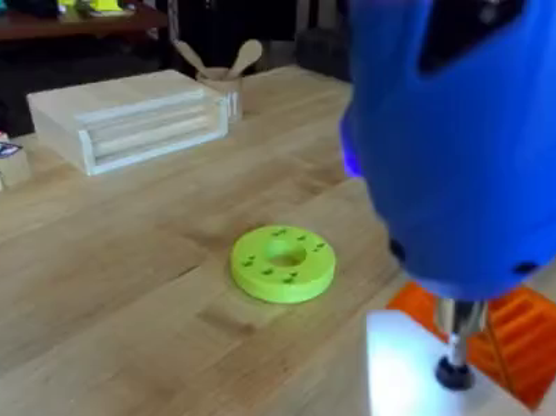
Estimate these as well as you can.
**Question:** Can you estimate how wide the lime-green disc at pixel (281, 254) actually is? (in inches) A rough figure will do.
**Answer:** My estimate is 3 inches.

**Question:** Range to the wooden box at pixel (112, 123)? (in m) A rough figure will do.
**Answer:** Close to 0.56 metres.

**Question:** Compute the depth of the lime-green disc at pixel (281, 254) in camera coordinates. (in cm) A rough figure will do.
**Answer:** Estimated at 45 centimetres.

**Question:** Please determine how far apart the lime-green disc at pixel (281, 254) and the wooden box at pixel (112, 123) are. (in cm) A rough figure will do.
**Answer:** The distance is about 27 centimetres.

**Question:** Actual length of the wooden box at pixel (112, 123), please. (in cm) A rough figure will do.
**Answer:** It comes to about 21 centimetres.

